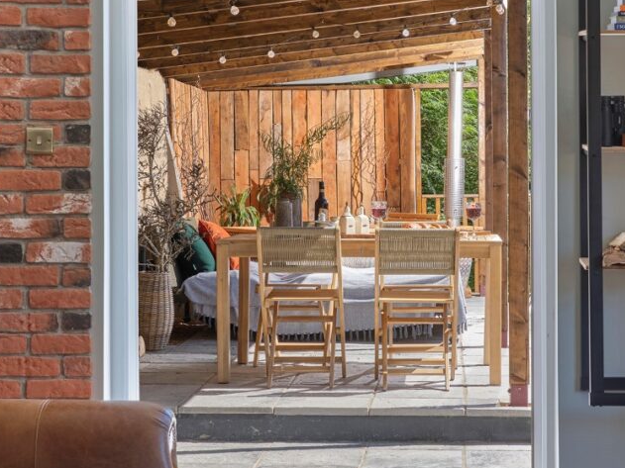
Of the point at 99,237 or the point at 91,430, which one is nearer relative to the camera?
the point at 91,430

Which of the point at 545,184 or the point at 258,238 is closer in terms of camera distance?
the point at 545,184

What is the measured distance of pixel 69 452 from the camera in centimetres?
316

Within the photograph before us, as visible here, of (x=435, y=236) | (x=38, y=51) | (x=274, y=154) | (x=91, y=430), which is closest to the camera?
(x=91, y=430)

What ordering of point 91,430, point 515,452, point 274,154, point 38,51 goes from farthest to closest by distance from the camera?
point 274,154 → point 515,452 → point 38,51 → point 91,430

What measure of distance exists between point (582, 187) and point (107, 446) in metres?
1.67

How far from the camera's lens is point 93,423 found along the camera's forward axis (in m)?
3.17

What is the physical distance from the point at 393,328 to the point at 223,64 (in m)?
3.52

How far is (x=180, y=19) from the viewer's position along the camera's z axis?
8.47 metres

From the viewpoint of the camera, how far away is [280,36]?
978 cm

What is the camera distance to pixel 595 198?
3.57 m

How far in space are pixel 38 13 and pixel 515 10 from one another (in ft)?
9.89

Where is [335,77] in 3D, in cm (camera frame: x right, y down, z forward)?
(25, -171, 1289)

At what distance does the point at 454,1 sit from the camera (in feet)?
27.6

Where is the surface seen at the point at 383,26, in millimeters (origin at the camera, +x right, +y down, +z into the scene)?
(579, -1686, 9548)

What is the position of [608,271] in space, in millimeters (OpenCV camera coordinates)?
(950, 121, 3768)

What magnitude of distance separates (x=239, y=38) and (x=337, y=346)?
2.76 m

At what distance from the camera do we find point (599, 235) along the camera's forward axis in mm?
3588

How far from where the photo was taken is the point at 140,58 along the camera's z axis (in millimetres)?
10140

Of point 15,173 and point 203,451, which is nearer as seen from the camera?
point 15,173

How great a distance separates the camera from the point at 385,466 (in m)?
5.49

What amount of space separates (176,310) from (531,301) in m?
6.21

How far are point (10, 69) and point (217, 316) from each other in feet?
13.5
